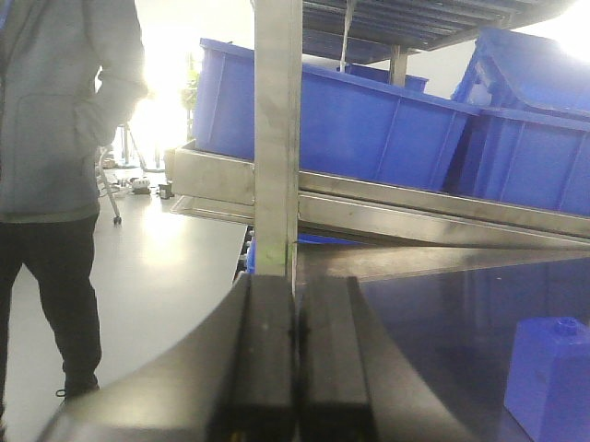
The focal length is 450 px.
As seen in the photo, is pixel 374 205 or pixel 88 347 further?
pixel 88 347

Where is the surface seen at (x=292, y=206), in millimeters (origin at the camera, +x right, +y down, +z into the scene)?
(11, 8, 627)

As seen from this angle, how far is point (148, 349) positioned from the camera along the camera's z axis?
1582 mm

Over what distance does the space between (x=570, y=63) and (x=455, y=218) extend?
1.900ft

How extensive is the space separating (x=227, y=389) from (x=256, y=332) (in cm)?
1.9

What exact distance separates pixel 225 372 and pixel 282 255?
1.854 feet

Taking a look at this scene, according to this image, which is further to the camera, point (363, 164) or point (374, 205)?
point (363, 164)

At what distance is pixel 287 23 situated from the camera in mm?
590

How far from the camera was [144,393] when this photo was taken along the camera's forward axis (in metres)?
0.066

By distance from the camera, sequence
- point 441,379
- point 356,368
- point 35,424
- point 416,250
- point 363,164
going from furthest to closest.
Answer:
1. point 35,424
2. point 363,164
3. point 416,250
4. point 441,379
5. point 356,368

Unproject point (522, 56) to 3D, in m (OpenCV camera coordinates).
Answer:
(0.515, -0.313, 0.995)

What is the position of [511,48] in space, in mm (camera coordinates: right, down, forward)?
(488, -329, 988)

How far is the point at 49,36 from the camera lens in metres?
0.898

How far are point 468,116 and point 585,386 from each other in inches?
21.67

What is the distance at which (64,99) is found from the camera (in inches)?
37.03

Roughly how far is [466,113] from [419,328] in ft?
1.443

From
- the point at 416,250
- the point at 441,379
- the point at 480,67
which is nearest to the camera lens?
the point at 441,379

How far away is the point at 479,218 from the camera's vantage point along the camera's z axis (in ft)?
2.381

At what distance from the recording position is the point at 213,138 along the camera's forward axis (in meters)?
0.686

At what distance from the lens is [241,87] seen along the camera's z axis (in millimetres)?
682

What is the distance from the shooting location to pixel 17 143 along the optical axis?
3.036ft

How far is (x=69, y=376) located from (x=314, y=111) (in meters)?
1.093

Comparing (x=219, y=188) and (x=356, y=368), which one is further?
(x=219, y=188)
